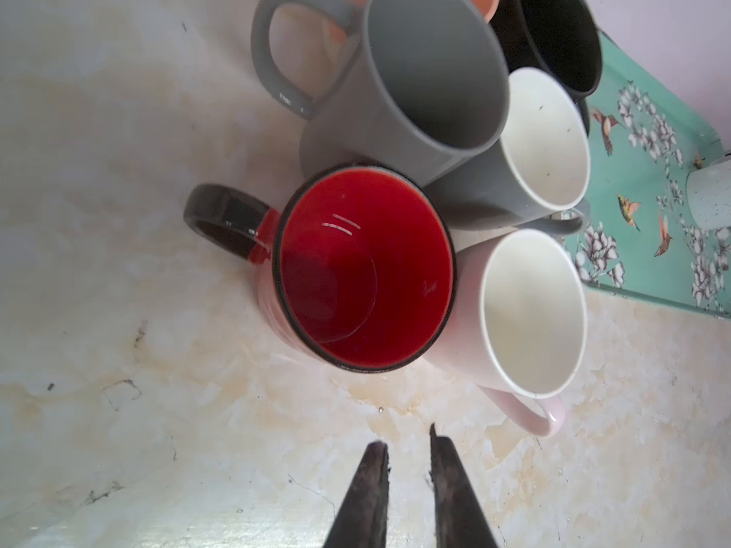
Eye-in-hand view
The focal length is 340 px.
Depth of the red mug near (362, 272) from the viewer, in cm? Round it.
24
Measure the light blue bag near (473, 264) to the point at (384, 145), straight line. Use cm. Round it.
Not found
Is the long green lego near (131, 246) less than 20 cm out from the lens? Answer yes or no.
Long green lego not visible
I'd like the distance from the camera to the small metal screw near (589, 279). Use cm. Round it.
Not in view
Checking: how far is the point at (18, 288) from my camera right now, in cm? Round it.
18
